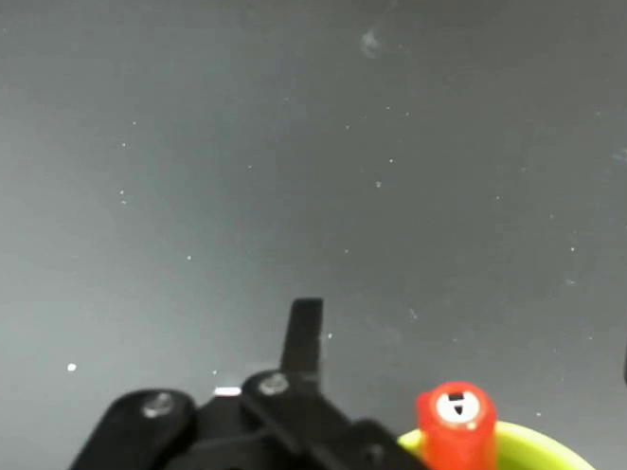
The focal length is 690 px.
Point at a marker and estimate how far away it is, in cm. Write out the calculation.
Pixel: (458, 420)
Edges: (422, 436), (493, 432)
Size in the image = sqrt((493 - 422)^2 + (436 - 432)^2) = 71 px
True size ≈ 1.6 cm
Depth = focal length * true size / size in the image = 690 * 1.6 / 71 = 15.5 cm
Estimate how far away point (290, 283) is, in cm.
28.5
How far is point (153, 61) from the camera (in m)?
0.315
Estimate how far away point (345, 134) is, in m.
0.309
